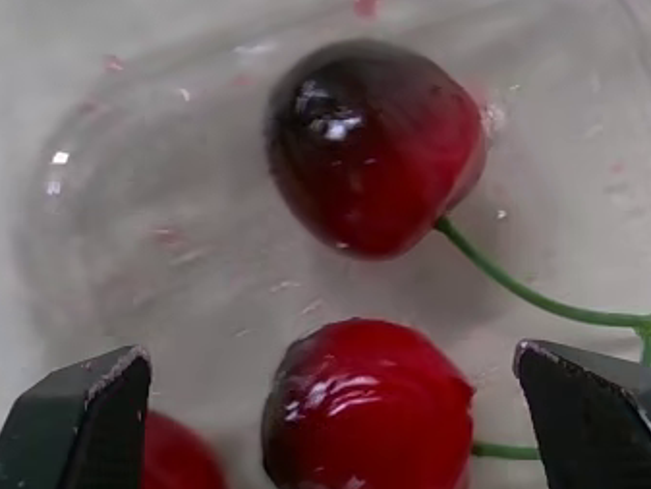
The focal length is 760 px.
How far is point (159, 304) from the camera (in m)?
0.127
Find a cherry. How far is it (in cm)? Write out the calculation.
Location: (369, 428)
Edges: (268, 398), (472, 449)
Size in pixels = √((472 - 268)² + (449 - 398)²) = 210 px
Actual size ≈ 2.9 cm
Distance = focal length · actual size / size in pixels = 760 · 2.9 / 210 = 10.5 cm
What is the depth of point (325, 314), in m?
0.123
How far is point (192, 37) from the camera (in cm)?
12.8
